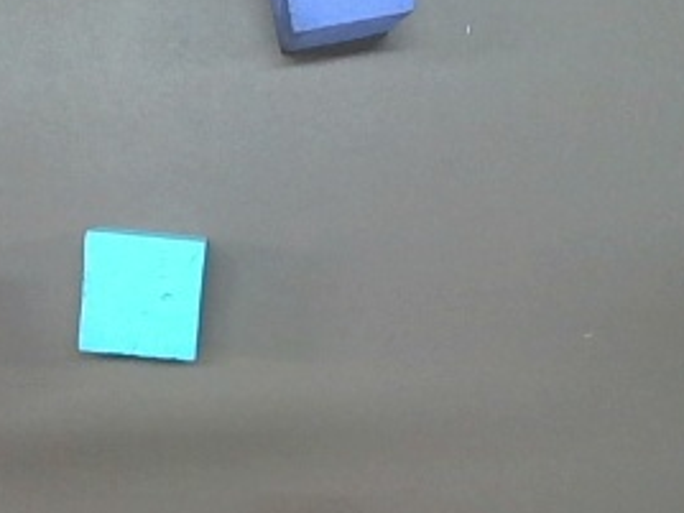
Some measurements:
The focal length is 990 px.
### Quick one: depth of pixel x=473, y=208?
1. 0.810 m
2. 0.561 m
2

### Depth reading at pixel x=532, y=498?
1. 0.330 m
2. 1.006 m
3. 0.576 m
3

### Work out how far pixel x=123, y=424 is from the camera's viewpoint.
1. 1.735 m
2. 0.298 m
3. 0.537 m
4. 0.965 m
3

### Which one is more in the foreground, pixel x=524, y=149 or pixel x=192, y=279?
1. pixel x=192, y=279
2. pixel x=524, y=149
1

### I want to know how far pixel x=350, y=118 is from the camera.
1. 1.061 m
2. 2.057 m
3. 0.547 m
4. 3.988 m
3

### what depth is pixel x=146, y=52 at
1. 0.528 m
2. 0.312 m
1

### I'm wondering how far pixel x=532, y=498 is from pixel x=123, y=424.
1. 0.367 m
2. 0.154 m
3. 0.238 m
3

